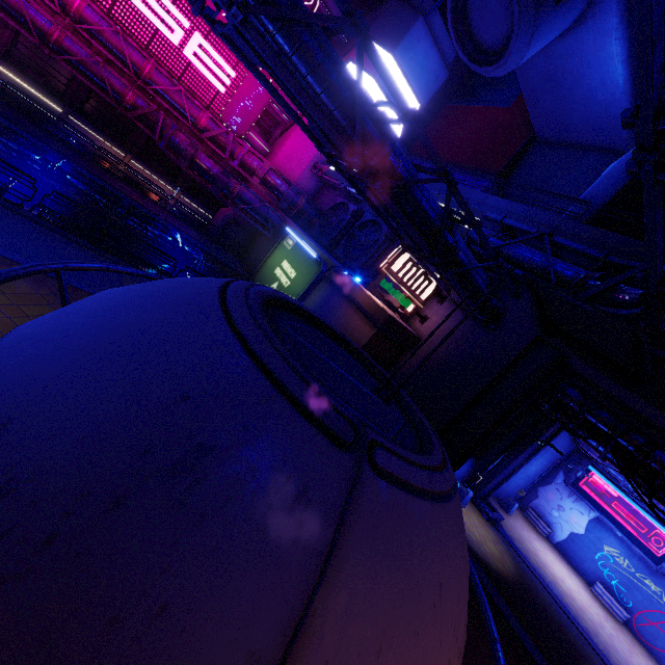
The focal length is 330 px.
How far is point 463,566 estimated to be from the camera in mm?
3670

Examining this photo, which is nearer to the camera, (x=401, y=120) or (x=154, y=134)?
(x=401, y=120)

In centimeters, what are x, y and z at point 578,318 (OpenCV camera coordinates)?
(884, -50, 1196)

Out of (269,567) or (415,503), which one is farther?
(415,503)

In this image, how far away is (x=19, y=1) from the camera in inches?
884

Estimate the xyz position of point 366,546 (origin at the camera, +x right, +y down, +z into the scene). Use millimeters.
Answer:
(265, 1678, 2613)

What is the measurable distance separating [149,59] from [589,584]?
53.5 metres

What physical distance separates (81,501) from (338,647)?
198cm

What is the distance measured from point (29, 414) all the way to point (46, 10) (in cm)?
3901

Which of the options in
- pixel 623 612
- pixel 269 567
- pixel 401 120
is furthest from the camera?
pixel 623 612

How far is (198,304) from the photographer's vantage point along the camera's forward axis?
3549mm

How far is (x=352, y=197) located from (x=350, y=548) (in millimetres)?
29717

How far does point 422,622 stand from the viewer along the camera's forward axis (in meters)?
2.76

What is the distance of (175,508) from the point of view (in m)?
2.21

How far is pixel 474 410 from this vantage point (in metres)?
15.9

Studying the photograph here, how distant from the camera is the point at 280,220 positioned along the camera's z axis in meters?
29.4

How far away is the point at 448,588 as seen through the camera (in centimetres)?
315

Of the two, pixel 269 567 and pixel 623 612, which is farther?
pixel 623 612

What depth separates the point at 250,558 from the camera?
2.21 meters

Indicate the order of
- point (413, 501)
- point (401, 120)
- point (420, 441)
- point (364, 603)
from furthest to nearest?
point (401, 120), point (420, 441), point (413, 501), point (364, 603)

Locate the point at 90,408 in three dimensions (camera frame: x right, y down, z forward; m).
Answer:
(-1.82, 0.57, 2.50)

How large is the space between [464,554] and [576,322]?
467 inches

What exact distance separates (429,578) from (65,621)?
2.66 metres
